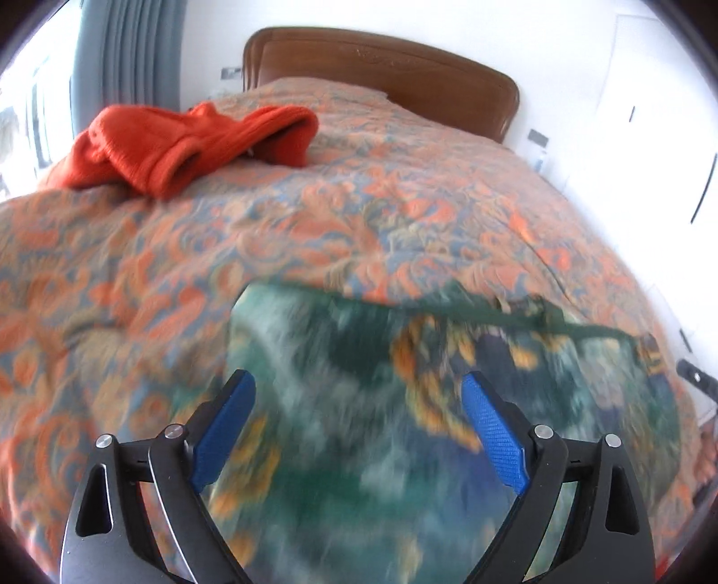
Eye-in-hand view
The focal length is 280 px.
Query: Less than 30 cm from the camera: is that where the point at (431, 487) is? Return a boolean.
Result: True
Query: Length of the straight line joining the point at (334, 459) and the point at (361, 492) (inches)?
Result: About 1.1 in.
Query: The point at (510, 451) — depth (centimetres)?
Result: About 6.6 cm.
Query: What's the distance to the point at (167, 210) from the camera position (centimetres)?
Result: About 32.4 cm.
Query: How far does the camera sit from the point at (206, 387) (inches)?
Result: About 6.8 in.
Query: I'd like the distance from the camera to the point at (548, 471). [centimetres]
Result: About 5.0 cm.
